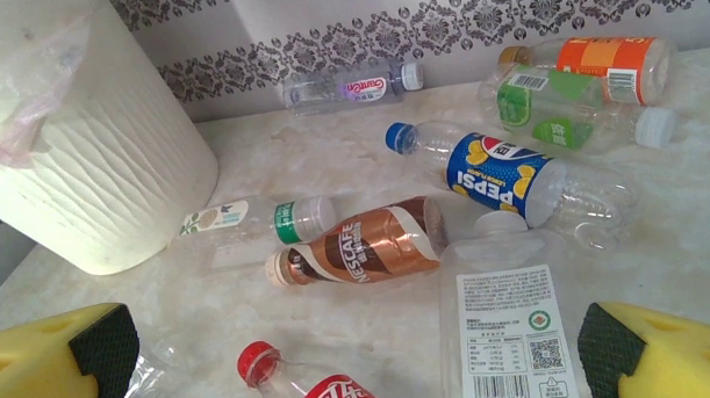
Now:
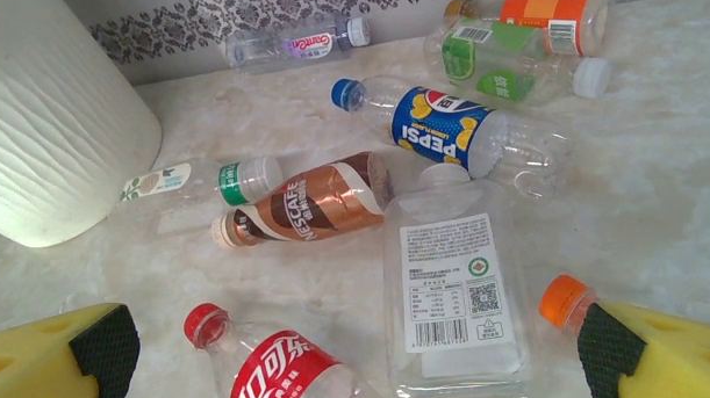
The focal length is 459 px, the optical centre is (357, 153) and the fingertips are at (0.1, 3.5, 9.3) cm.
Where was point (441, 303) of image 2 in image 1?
[500, 357]
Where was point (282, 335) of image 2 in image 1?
[336, 380]
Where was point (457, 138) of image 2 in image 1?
[514, 186]
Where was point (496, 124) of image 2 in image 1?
[556, 173]
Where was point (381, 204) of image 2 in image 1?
[436, 250]
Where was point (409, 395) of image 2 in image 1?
out of view
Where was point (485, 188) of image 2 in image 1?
[544, 238]
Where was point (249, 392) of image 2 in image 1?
out of view
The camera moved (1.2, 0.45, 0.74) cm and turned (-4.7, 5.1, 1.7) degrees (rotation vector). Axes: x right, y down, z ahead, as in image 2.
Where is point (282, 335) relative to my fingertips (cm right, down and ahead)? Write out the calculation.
Same point in image 1: (336, 380)
Lens distortion: small
Without the rotation = (336, 380) rotated by (4.7, -5.1, -1.7) degrees = (302, 337)
Parallax in x = 302 − 282 = 20 px
Pixels from centre = 302 − 357 = -55 px
Depth = (focal length × move right − pixels from centre × move ahead) ÷ parallax = (459 × 1.2 − (-55) × 0.74) ÷ 20 = (550.8 − (-40.7)) ÷ 20 = 591.5 ÷ 20 = 29.6 cm
Right of the camera ≈ -4.8 cm
Down from the camera ≈ 11.9 cm
Offset = (right, down, depth) − fingertips = (-4.8, 11.9, 29.6) − (0.1, 3.5, 9.3) = (-4.9, 8.4, 20.3) cm
Between the fingers? no
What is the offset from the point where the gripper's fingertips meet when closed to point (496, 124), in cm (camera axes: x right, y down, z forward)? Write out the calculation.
Same point in image 1: (556, 173)
Lens distortion: small, but the parallax is too slight for a reliable depth
Depth ≈ 33.6 cm
Right of the camera = (x − centre x) × depth ÷ focal length = (496 − 357) × 33.6 ÷ 459 = 10.2 cm
Down from the camera = (y − centre y) × depth ÷ focal length = (124 − 153) × 33.6 ÷ 459 = -2.1 cm
Offset = (right, down, depth) − fingertips = (10.2, -2.1, 33.6) − (0.1, 3.5, 9.3) = (10.1, -5.6, 24.3) cm
Between the fingers? no
